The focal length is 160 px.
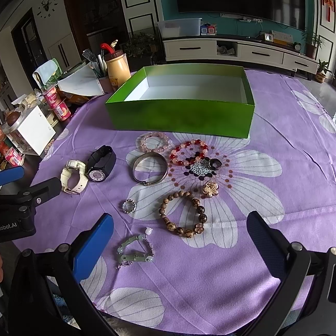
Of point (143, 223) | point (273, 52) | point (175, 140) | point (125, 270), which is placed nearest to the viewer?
point (125, 270)

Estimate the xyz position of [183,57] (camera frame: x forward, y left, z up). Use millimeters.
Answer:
(1543, -151, 1293)

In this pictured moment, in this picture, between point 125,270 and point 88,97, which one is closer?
point 125,270

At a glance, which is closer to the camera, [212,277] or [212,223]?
[212,277]

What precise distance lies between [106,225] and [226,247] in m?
0.147

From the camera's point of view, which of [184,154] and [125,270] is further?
[184,154]

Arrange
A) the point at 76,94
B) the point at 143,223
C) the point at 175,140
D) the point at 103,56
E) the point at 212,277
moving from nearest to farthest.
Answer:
the point at 212,277, the point at 143,223, the point at 175,140, the point at 76,94, the point at 103,56

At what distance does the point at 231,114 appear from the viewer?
0.229 metres

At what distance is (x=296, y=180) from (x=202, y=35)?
1.884 m

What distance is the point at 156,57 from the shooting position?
1.626 meters

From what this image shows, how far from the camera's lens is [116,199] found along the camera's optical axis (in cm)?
23.7

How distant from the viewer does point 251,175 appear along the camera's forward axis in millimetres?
219

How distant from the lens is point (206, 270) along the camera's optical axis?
158 mm

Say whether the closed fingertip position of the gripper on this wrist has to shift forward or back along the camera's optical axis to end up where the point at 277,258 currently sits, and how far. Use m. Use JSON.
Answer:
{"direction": "back", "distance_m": 0.071}

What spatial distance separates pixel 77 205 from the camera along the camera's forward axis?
241mm

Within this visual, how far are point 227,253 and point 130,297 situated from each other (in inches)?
5.35

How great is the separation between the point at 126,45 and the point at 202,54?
922 millimetres

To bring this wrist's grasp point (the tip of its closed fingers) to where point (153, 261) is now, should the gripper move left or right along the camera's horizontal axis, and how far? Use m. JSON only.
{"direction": "left", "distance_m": 0.032}

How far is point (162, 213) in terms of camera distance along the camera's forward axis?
20.7cm

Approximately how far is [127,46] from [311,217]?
2.184 meters

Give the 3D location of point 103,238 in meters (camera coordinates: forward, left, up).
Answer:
(0.092, 0.044, -0.046)

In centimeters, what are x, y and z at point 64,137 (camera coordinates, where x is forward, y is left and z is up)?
(37.6, 29.7, 8.6)

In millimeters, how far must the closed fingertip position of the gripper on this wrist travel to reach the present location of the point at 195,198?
82

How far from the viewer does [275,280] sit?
125mm

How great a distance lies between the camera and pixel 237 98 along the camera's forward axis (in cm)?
34.0

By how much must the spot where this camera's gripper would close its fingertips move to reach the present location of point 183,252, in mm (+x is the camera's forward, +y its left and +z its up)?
(47, -6, -68)

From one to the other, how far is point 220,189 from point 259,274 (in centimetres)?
13.2
